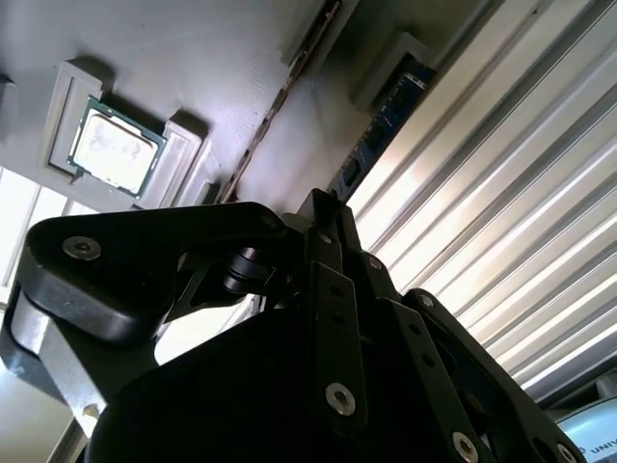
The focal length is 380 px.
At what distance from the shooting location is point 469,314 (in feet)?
0.83

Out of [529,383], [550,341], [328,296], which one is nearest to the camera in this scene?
[328,296]

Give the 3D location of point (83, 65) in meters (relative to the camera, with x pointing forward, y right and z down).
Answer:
(0.163, -0.097, -0.072)

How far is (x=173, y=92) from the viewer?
0.573 ft

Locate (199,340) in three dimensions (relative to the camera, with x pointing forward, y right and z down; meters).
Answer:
(0.267, -0.076, 0.077)

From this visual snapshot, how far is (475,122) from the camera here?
188mm

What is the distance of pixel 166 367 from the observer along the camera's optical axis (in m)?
0.07

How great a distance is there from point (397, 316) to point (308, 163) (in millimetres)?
118

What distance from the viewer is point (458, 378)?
0.10 metres

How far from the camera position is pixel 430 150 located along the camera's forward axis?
195 millimetres

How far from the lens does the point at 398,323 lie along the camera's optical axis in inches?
3.53

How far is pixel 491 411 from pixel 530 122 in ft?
0.50

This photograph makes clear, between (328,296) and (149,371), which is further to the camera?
(328,296)

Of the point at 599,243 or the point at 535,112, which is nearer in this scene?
the point at 535,112

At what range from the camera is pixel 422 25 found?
0.535 ft

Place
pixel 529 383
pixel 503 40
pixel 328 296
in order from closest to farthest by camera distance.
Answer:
pixel 328 296
pixel 503 40
pixel 529 383

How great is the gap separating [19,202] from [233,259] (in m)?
0.18

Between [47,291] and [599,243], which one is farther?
[599,243]

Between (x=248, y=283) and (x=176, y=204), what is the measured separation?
105 mm

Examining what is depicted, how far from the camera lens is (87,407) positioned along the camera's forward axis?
6.5 cm

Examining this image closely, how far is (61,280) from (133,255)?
1.4 centimetres

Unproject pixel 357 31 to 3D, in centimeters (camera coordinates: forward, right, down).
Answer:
(16.3, 2.1, -8.6)

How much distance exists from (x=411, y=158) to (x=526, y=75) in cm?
6.4
